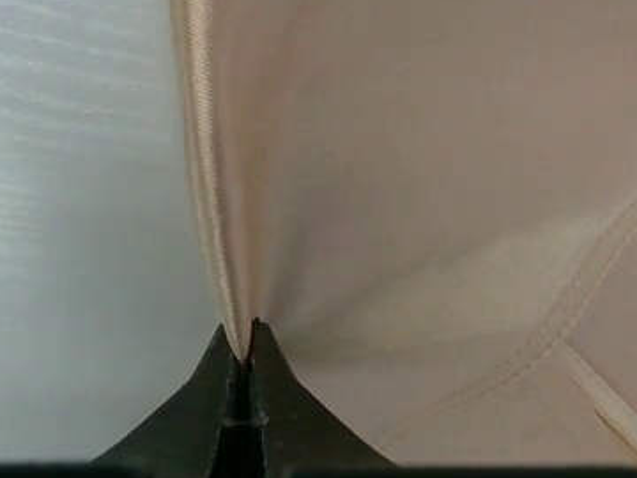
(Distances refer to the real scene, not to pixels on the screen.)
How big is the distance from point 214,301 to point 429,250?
51mm

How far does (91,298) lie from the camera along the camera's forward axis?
0.483 feet

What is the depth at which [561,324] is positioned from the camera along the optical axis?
0.593 ft

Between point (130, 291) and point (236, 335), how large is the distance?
0.026 m

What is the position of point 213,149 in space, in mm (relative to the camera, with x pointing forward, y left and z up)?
(142, 22, 18)

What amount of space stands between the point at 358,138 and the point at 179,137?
3.8 cm

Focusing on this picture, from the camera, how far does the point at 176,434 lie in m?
0.089

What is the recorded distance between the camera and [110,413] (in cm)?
15.5

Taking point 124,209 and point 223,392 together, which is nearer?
point 223,392

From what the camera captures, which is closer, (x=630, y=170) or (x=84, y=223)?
(x=84, y=223)

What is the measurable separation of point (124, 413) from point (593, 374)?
12.1cm

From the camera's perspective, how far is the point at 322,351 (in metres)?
0.163

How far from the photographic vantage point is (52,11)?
0.130m

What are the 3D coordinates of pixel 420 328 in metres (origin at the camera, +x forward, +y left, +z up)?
(0.168, -0.024, -0.021)

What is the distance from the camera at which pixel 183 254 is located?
0.492 feet

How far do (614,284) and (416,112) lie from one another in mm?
72

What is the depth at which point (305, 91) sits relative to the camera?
0.144 meters

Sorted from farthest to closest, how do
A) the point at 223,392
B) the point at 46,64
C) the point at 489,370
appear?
the point at 489,370
the point at 46,64
the point at 223,392

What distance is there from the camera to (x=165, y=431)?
0.296 ft

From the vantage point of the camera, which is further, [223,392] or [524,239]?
[524,239]

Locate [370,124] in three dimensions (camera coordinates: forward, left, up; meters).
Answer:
(0.151, -0.011, 0.025)

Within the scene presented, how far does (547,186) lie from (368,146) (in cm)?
4.7

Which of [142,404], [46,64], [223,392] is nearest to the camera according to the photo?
[223,392]
